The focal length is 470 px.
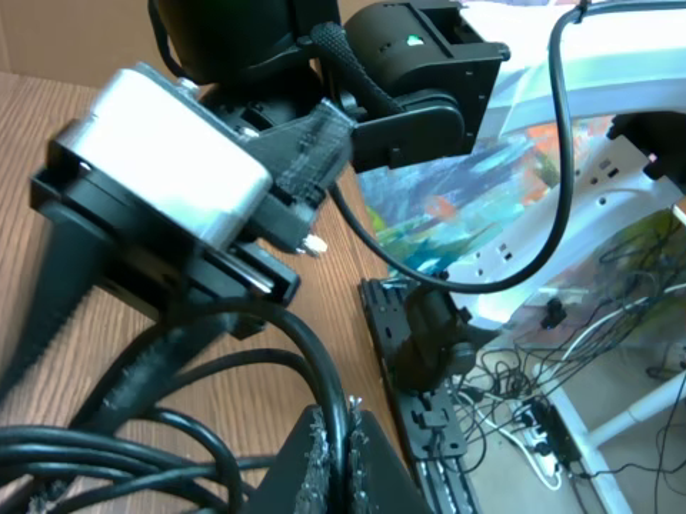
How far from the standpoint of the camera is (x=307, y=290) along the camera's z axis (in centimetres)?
62.4

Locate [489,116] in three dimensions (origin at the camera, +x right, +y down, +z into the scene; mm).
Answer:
(75, -72, 237)

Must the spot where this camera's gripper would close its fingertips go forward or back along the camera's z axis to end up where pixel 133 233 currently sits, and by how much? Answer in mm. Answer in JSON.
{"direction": "forward", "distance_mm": 57}

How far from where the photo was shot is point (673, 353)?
226.5cm

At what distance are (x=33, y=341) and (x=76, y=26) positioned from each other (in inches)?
29.08

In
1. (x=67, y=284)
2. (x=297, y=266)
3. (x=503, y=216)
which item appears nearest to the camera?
(x=67, y=284)

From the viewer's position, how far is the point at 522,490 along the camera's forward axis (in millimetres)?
1491

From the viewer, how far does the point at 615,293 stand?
1.523m

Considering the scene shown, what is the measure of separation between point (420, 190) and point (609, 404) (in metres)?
1.372

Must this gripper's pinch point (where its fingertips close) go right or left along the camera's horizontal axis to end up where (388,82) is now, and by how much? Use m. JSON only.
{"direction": "right", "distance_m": 0.021}

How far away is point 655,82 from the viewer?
10.48 inches

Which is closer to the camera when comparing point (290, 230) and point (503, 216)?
point (290, 230)

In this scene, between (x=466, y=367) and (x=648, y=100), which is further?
(x=466, y=367)

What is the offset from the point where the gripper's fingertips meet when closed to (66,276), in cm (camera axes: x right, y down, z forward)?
(-8.5, -2.8, 4.9)

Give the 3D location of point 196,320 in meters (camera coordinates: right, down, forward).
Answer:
(-0.050, 0.022, 0.159)

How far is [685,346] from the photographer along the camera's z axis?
2.347 m

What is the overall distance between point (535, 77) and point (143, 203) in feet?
0.644

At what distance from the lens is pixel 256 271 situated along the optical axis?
176 millimetres

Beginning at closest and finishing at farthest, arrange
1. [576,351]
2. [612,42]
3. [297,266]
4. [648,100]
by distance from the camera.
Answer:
[612,42] < [648,100] < [297,266] < [576,351]

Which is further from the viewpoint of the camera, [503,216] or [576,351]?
[576,351]

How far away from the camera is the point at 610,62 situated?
0.815ft

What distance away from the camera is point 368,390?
548 millimetres

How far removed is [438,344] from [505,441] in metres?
1.363

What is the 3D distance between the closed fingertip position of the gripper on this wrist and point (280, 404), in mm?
430

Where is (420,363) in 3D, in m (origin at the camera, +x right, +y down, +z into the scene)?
(0.083, 0.114, 0.497)

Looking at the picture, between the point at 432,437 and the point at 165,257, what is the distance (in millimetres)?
429

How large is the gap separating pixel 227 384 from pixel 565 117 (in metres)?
0.406
